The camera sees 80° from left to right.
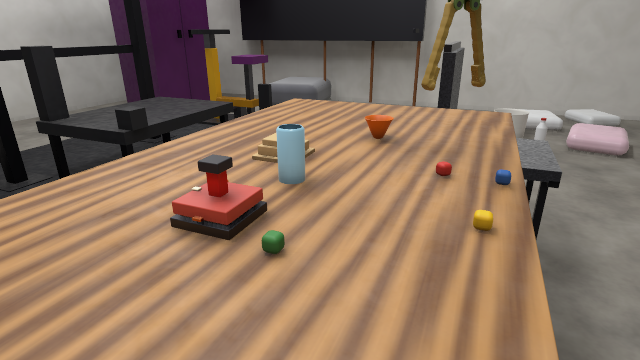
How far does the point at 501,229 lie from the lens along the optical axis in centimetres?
55.5

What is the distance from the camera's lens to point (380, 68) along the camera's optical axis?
563.6cm

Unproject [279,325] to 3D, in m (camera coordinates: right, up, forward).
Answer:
(-0.040, -0.143, 0.377)

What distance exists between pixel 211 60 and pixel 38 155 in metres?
1.97

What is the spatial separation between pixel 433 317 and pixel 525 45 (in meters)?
5.41

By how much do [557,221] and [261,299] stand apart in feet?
7.57

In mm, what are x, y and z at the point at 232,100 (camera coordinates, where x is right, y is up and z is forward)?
(-1010, 917, 4427)

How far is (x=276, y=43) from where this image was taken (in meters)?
6.14

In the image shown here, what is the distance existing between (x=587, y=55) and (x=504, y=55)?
0.91 m

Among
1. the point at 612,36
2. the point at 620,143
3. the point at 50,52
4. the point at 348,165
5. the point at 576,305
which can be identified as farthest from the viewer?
the point at 612,36

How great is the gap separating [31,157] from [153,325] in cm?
376.9

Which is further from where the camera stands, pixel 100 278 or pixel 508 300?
pixel 100 278

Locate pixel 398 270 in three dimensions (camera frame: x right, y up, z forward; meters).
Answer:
(0.094, -0.109, 0.462)

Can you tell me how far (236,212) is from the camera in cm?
54.1

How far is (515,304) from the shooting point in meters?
0.40

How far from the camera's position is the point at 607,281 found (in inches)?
66.41

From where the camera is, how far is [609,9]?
4.40 meters

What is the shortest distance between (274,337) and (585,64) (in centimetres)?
562.0

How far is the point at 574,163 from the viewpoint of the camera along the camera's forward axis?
3.17 meters

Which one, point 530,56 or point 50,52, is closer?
point 50,52

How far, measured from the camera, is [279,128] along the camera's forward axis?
69.6cm

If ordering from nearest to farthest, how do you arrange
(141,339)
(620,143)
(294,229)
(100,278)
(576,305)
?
1. (141,339)
2. (100,278)
3. (294,229)
4. (576,305)
5. (620,143)

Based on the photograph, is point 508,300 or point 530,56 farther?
point 530,56
